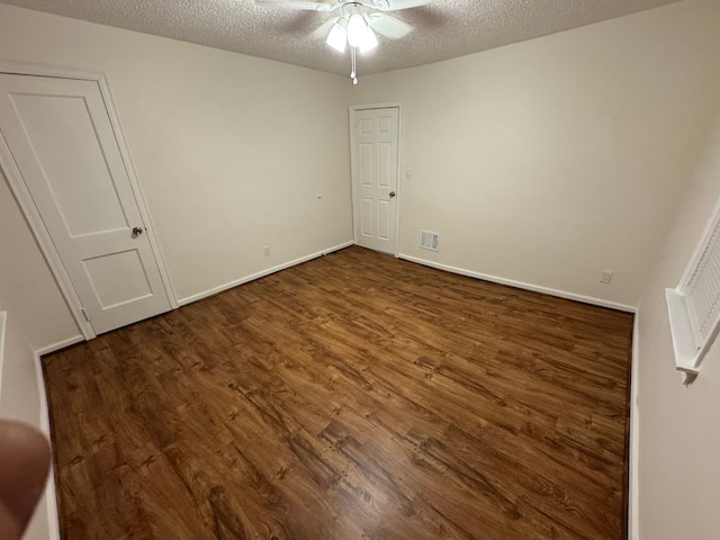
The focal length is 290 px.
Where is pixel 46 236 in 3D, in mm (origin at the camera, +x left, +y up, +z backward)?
(2378, 252, -2197)

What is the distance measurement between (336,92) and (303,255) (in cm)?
224

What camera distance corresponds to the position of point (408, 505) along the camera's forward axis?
1.35 meters

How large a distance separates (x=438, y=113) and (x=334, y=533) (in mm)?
3686

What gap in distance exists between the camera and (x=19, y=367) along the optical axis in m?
1.68

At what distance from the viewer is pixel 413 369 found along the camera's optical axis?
7.06 ft

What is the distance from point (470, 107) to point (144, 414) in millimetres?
3832

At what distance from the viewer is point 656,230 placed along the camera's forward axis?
2416 millimetres

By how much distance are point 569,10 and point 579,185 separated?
132 cm

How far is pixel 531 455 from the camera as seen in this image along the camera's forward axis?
154 cm

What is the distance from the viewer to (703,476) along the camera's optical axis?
81 cm

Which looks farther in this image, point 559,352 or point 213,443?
point 559,352

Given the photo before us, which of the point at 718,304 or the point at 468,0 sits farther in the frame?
the point at 468,0

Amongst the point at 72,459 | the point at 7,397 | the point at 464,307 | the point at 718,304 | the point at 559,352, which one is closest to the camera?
the point at 718,304

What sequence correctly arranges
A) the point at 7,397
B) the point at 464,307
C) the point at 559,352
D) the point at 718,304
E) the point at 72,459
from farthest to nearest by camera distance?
1. the point at 464,307
2. the point at 559,352
3. the point at 72,459
4. the point at 7,397
5. the point at 718,304

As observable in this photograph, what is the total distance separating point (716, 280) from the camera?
113cm

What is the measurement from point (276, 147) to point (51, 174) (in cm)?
196

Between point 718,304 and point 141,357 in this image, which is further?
point 141,357

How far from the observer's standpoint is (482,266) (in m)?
3.48

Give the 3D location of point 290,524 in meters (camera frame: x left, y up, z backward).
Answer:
(0.31, -1.14, -1.29)

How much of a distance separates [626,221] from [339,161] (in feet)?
10.8

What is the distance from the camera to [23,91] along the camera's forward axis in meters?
1.96

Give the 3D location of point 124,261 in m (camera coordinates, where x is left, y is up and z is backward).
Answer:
(2.13, 0.08, -2.62)
